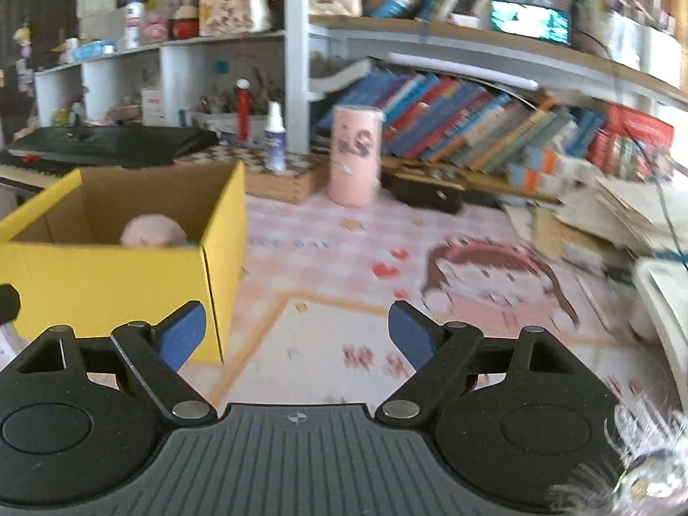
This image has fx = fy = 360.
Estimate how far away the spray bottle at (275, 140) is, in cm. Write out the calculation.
Real size: about 12.3 cm
Endpoints: (275, 172), (276, 102)
Size in the image = sqrt((276 - 275)^2 + (172 - 102)^2) = 70 px
Depth = focal length * real size / size in the image = 360 * 12.3 / 70 = 63.3 cm
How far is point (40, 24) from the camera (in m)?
1.307
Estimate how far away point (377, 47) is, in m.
0.797
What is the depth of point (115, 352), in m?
0.076
